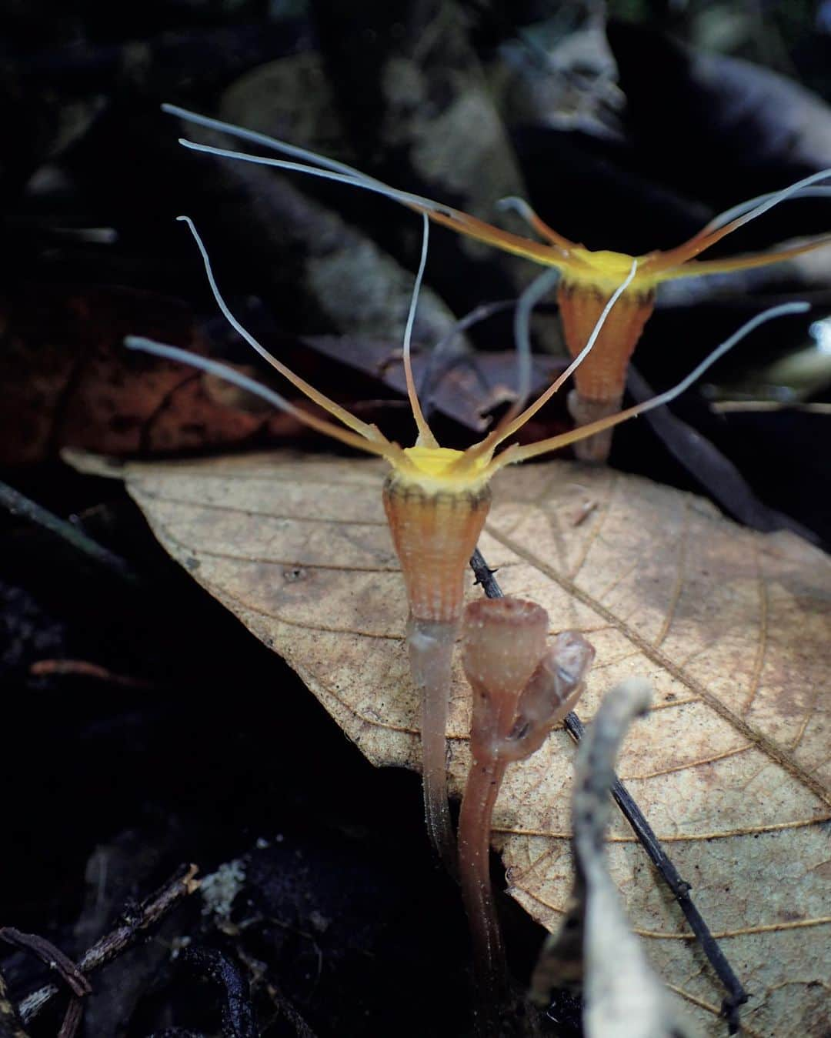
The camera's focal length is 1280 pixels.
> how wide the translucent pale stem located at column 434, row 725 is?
0.2 cm.
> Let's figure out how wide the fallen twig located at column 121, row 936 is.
0.2 cm.
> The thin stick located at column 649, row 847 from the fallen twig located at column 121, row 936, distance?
4.2 cm.
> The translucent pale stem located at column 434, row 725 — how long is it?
1.8 cm.
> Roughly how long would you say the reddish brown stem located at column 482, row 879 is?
1.9 cm.
